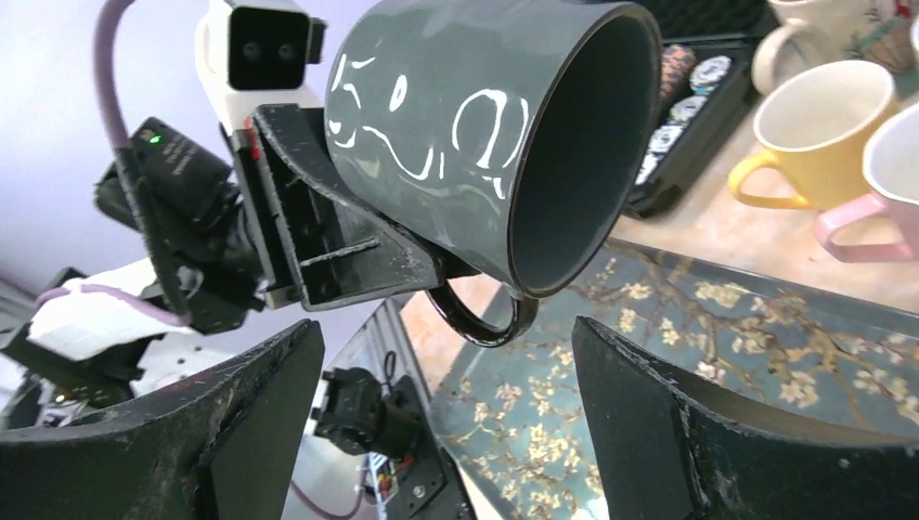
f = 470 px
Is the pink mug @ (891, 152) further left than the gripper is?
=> nope
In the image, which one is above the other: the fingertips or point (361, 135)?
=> point (361, 135)
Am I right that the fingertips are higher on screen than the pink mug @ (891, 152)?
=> nope
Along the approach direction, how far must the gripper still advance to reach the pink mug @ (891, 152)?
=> roughly 0.151 meters
